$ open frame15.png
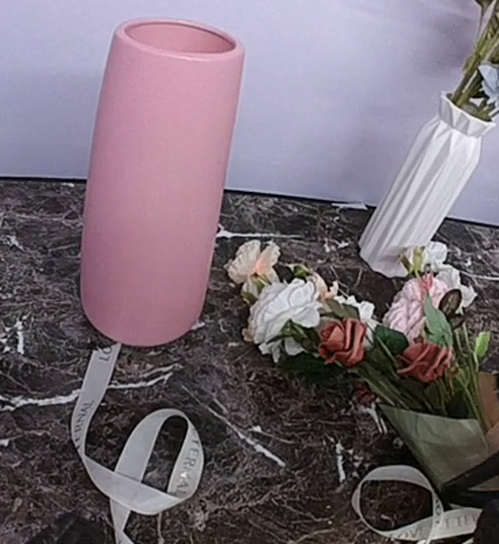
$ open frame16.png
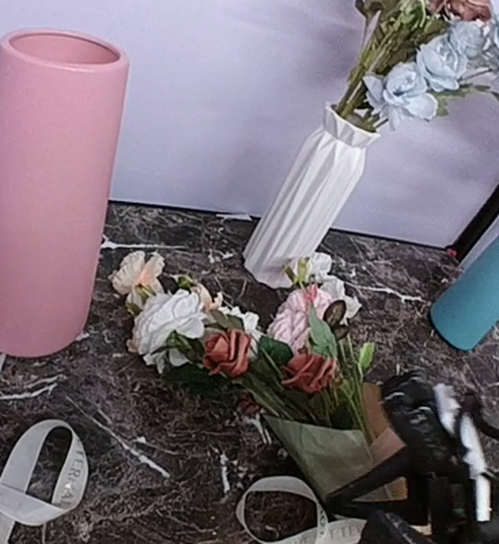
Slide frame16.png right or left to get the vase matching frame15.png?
right
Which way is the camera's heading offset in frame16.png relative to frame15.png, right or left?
right
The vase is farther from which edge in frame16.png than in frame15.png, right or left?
right
